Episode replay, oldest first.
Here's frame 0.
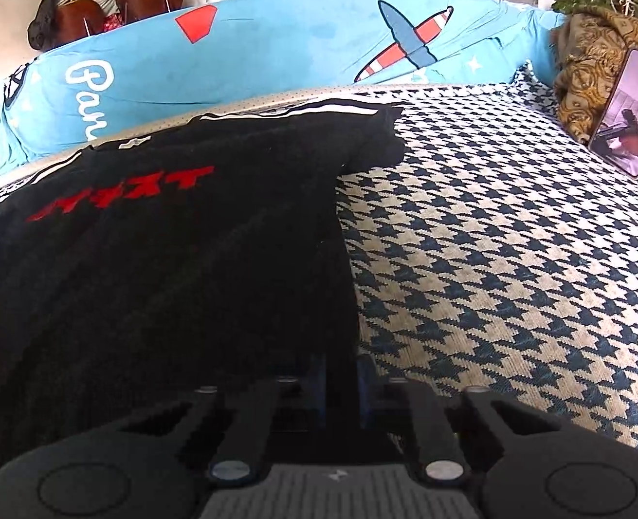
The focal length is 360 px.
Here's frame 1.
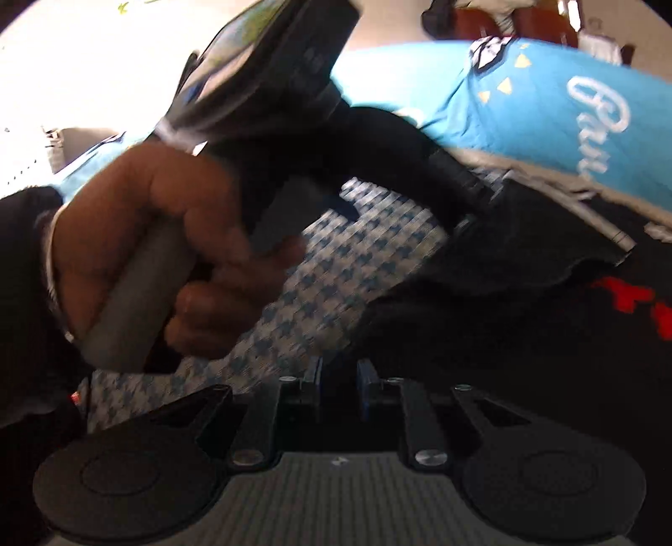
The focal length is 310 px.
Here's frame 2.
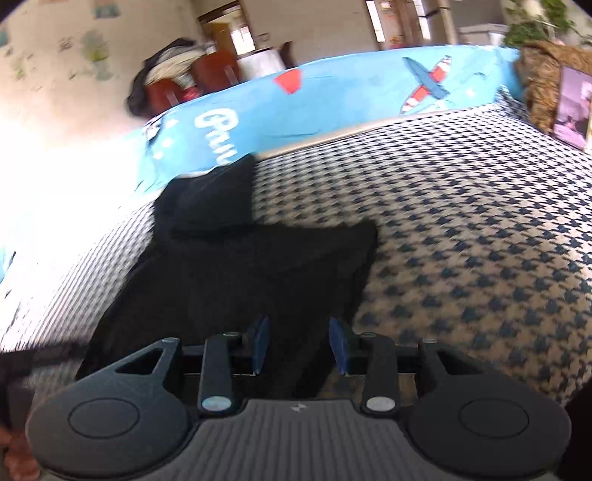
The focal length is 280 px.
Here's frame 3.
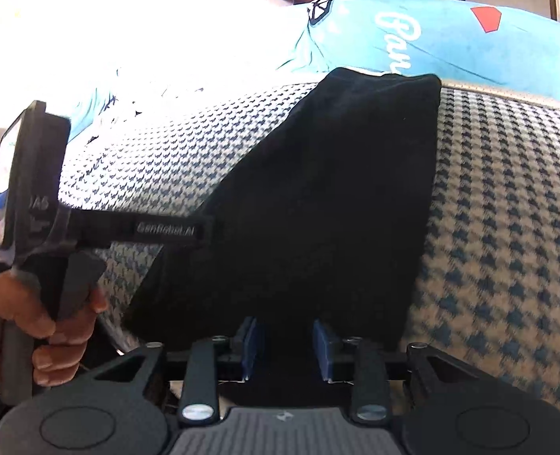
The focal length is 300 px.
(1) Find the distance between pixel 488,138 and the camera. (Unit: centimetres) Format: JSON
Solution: {"result_cm": 27.5}
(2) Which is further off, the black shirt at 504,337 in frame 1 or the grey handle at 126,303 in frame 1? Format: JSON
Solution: {"result": "black shirt"}
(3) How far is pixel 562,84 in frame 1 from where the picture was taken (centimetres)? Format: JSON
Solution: {"result_cm": 23.6}
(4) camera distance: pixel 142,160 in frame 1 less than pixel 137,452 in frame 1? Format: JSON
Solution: {"result": false}
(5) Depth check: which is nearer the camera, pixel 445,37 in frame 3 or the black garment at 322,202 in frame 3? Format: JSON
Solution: {"result": "black garment at 322,202 in frame 3"}
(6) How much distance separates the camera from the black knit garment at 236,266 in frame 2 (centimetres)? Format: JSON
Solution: {"result_cm": 27.8}
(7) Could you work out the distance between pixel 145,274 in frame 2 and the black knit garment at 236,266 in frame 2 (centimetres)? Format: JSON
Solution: {"result_cm": 13.2}
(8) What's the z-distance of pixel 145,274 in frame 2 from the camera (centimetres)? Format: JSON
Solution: {"result_cm": 30.9}
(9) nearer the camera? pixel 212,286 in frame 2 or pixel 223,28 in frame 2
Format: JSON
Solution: {"result": "pixel 212,286 in frame 2"}
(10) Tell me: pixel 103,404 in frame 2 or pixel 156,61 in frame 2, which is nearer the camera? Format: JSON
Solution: {"result": "pixel 103,404 in frame 2"}
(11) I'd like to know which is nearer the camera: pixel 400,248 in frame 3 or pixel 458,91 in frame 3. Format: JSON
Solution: {"result": "pixel 400,248 in frame 3"}
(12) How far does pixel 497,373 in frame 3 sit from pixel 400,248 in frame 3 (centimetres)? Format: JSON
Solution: {"result_cm": 10.9}
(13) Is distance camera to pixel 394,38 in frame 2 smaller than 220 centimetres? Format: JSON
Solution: {"result": false}
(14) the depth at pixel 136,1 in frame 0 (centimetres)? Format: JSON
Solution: {"result_cm": 122.1}
